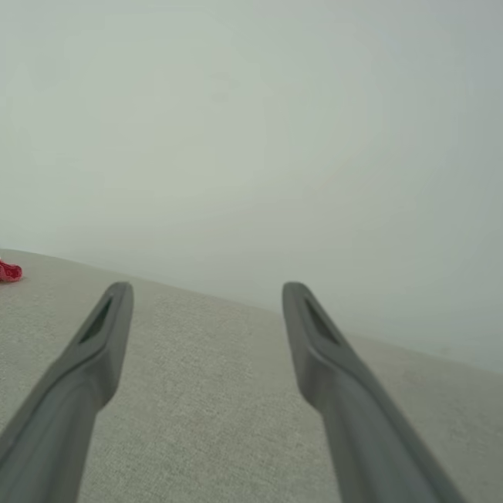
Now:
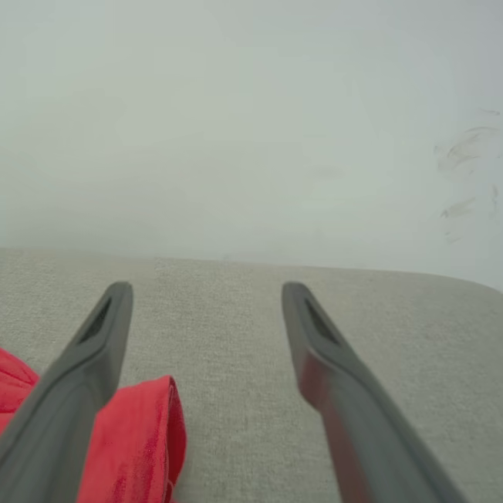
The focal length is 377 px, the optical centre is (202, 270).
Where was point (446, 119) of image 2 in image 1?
out of view
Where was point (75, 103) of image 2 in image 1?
[312, 173]
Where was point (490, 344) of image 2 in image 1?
out of view
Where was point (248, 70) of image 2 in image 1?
out of view
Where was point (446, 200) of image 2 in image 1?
out of view
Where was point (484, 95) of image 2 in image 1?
out of view
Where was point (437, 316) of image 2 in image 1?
out of view
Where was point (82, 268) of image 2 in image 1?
hidden
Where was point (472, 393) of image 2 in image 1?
out of view
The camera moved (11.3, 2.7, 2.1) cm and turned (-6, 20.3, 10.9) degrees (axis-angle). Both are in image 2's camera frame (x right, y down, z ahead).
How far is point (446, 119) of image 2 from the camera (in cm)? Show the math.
Same point in image 1: out of view, so can't triangulate
Depth ≈ 52.5 cm
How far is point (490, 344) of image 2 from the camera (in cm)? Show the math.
Same point in image 1: out of view, so can't triangulate
Depth ≈ 31.7 cm
